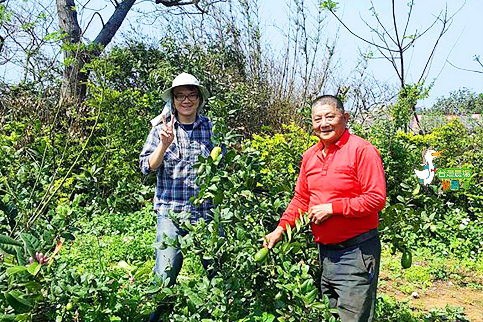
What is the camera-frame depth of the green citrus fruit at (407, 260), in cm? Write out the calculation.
Opposite edges: (407, 250), (405, 268)
True size across the view ≈ 9.7 cm
Size in pixels = √((407 − 405)² + (268 − 250)²) = 18 px
Focal length ≈ 500 px
Depth = focal length × true size ÷ size in pixels = 500 × 9.7 ÷ 18 = 269.4 cm
